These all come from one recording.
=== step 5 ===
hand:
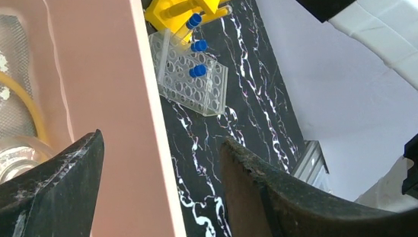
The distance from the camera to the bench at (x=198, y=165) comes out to 48 cm.
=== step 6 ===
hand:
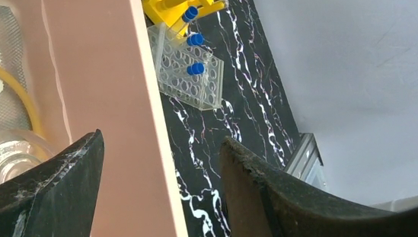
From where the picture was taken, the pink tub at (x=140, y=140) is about 23 cm away.
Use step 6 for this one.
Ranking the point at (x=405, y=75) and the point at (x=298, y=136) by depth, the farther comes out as the point at (x=298, y=136).
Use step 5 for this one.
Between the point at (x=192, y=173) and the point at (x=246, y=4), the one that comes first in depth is the point at (x=192, y=173).
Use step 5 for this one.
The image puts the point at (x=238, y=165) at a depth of 11 cm.
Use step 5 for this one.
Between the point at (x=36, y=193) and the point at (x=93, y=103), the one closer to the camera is the point at (x=36, y=193).
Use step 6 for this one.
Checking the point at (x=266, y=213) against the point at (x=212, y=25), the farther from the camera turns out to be the point at (x=212, y=25).
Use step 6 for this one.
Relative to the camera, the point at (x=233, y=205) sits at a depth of 12 cm.
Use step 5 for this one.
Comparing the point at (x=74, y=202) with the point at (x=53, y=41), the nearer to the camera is the point at (x=74, y=202).
